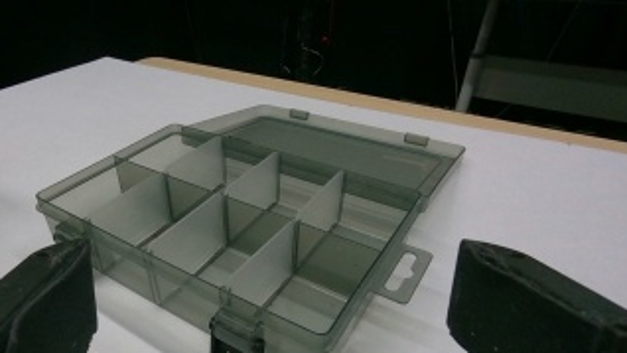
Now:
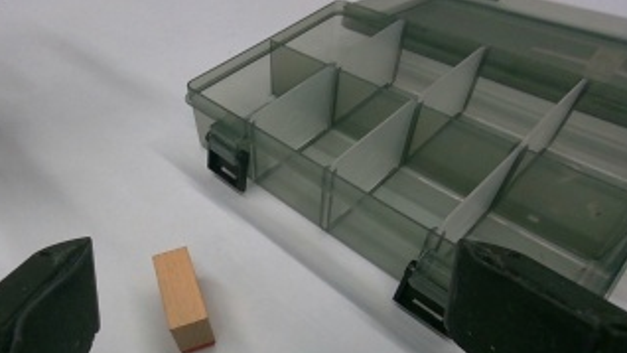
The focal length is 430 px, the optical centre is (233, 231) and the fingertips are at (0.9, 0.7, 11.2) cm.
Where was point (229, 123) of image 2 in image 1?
[71, 223]
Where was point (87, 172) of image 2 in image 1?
out of view
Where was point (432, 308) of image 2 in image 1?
out of view
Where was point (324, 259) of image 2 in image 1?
[157, 330]
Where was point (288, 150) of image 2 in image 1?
[116, 240]
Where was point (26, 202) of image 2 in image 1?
out of view
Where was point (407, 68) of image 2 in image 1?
[235, 171]
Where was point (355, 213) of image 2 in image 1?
[184, 289]
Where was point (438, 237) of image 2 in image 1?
[226, 293]
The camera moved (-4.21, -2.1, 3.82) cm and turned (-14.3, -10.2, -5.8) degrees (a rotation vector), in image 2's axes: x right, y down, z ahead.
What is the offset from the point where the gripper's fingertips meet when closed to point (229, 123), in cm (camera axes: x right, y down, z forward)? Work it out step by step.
Match in image 1: (71, 223)
Lens distortion: small
Without the rotation = (71, 223) rotated by (14.3, 10.2, 5.8) degrees = (156, 103)
Shift in x = 156 − 229 = -73 px
Pixels from centre = 156 − 233 = -77 px
Depth = (focal length × move right − pixels from centre × move ahead) ÷ shift = (430 × (-4.21) − (-77) × 3.82) ÷ (-73) = (-1810.3 − (-294.14)) ÷ (-73) = -1516.16 ÷ (-73) = 20.8 cm
Right of the camera = (x − centre x) × depth ÷ focal length = (229 − 233) × 20.8 ÷ 430 = -0.2 cm
Down from the camera = (y − centre y) × depth ÷ focal length = (123 − 231) × 20.8 ÷ 430 = -5.2 cm
Offset = (right, down, depth) − fingertips = (-0.2, -5.2, 20.8) − (0.9, 0.7, 11.2) = (-1.1, -5.9, 9.6) cm
Would closing now pinch that exact spot? no
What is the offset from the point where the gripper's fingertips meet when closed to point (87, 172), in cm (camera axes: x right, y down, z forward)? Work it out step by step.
Match in image 1: out of view, so can't triangulate
Estimated depth ≈ 25.1 cm
Right of the camera = (x − centre x) × depth ÷ focal length = (87 − 233) × 25.1 ÷ 430 = -8.5 cm
Down from the camera = (y − centre y) × depth ÷ focal length = (172 − 231) × 25.1 ÷ 430 = -3.4 cm
Offset = (right, down, depth) − fingertips = (-8.5, -3.4, 25.1) − (0.9, 0.7, 11.2) = (-9.4, -4.1, 13.9) cm
Would closing now pinch that exact spot? no
